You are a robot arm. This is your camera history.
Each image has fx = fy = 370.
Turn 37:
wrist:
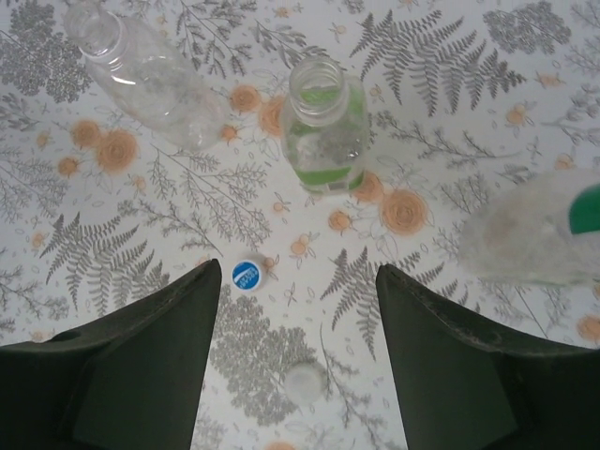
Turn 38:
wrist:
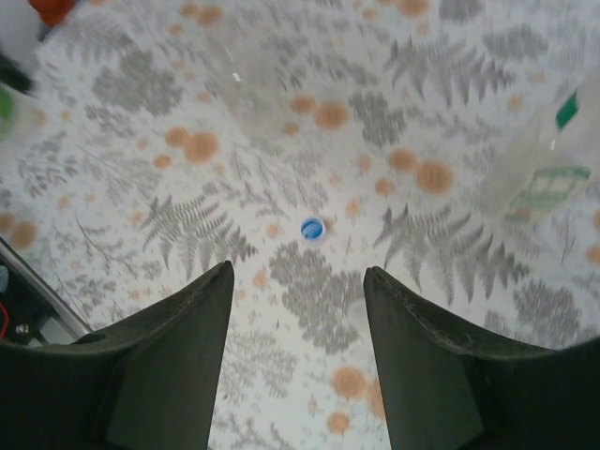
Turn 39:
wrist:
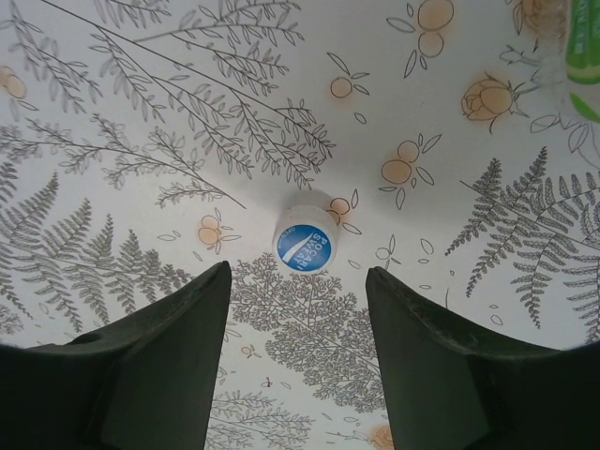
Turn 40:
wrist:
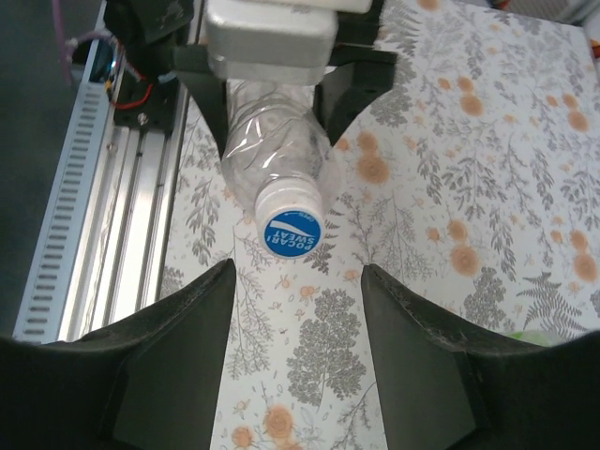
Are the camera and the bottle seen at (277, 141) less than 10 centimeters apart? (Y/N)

N

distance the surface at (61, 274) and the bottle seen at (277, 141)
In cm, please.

33.1

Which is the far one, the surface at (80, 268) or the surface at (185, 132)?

surface at (185, 132)

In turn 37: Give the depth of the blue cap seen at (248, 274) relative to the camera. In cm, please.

32.4

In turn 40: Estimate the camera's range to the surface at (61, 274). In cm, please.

38.9

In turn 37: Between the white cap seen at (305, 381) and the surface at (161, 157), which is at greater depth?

surface at (161, 157)

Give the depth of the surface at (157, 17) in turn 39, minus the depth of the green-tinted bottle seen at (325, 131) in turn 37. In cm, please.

-6.6

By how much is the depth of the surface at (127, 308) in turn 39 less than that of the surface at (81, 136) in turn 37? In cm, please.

17.4

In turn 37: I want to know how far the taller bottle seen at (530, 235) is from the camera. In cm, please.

30.9

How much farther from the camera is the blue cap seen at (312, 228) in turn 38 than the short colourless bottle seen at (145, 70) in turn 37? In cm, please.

16.4

